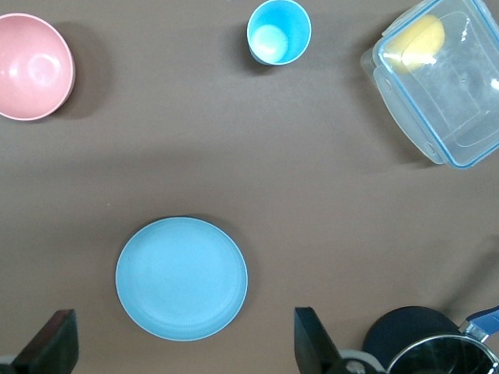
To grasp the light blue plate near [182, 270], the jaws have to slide left.
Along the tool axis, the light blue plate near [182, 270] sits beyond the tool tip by 405 millimetres.
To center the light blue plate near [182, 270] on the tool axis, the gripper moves 30 millimetres left and 132 millimetres down.
